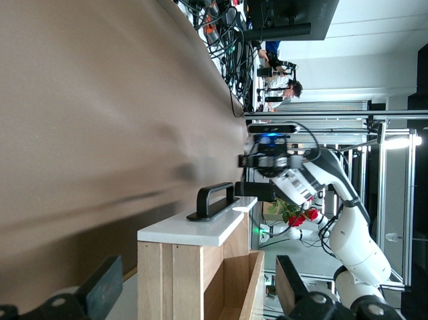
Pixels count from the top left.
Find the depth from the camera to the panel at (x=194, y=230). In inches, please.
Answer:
Roughly 11.1 in.
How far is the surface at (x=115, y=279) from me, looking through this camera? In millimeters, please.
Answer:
Roughly 140 mm.
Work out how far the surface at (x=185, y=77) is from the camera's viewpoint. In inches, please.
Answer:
Roughly 25.0 in.
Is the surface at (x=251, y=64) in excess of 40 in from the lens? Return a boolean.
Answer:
True
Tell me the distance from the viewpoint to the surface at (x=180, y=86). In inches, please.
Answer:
Roughly 24.0 in.
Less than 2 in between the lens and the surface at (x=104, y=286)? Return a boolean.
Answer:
False
